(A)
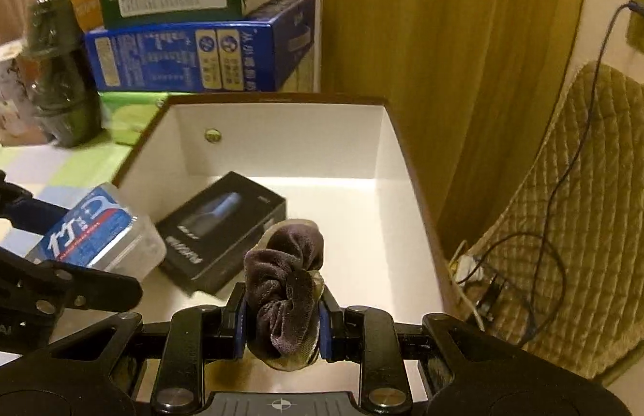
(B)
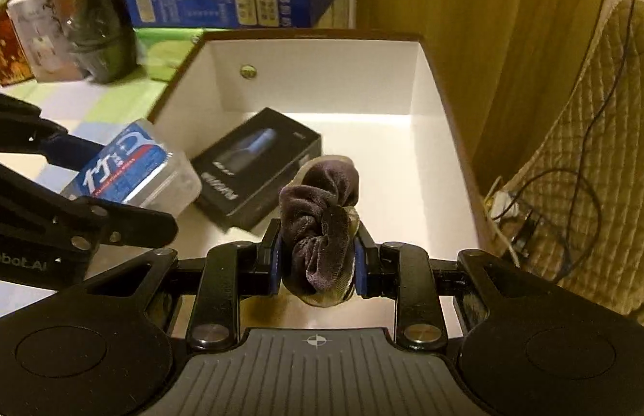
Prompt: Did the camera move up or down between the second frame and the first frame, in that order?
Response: up

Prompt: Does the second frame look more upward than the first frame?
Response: no

